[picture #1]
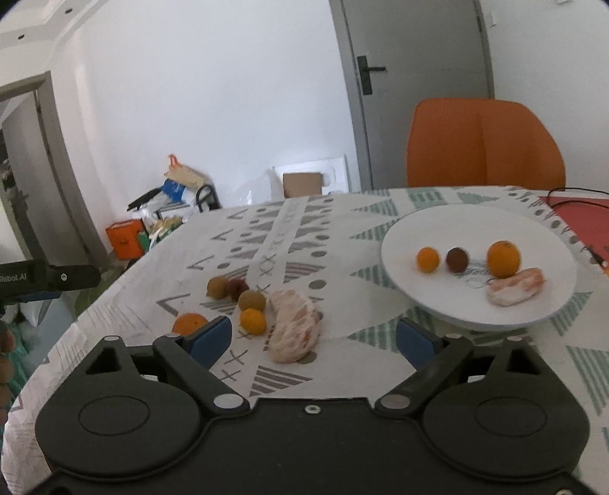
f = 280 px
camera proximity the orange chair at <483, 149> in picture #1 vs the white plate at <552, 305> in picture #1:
The white plate.
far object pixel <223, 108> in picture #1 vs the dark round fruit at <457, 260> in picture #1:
Pixel <223, 108> in picture #1.
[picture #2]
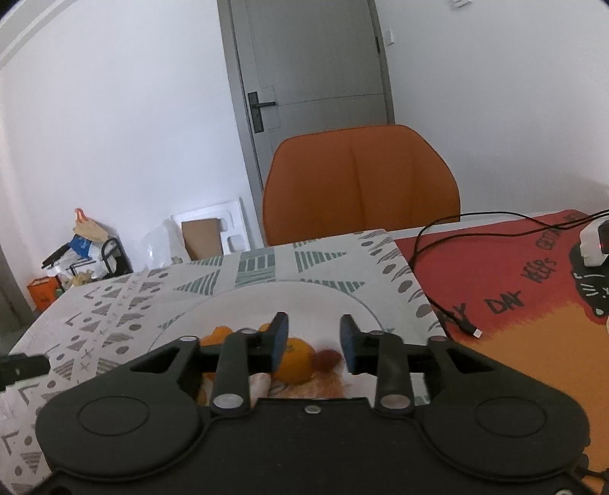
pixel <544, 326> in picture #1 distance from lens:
7 inches.
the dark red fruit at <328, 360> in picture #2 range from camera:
8 inches.
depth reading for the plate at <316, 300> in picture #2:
11 inches.
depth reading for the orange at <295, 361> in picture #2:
8 inches.
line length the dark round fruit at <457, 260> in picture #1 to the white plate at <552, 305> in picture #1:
4 inches.
